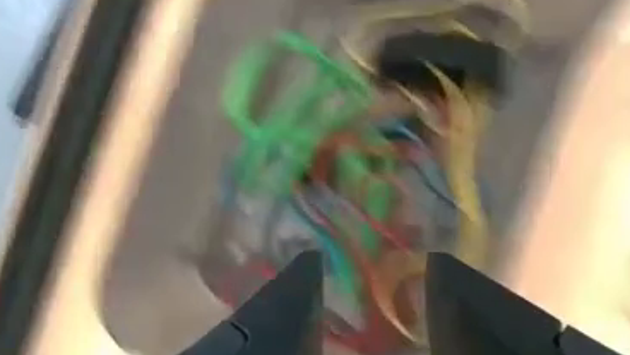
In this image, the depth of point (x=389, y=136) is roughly 25.9 cm.
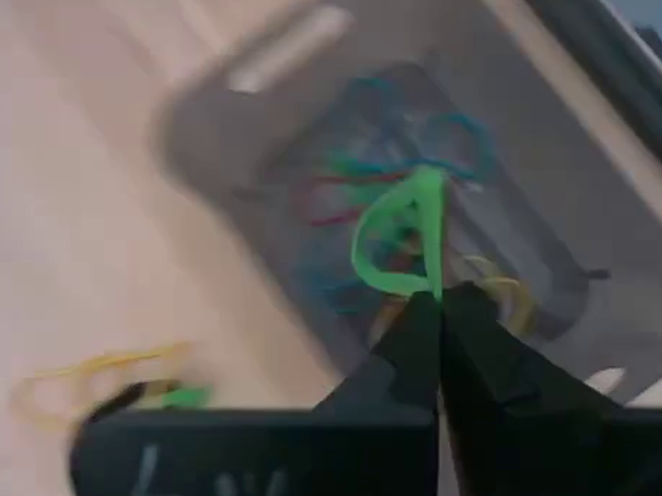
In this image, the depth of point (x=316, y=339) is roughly 25.2 cm.
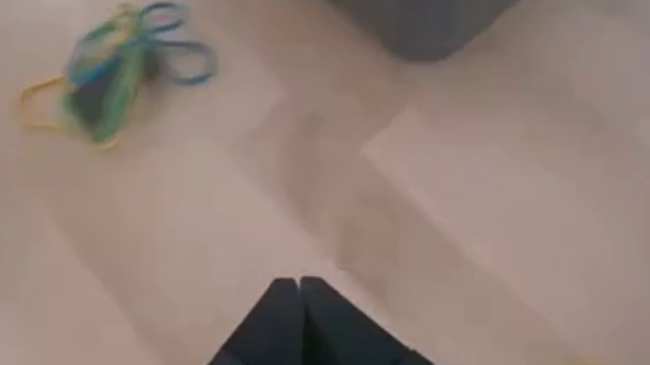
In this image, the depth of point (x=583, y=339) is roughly 25.1 cm.
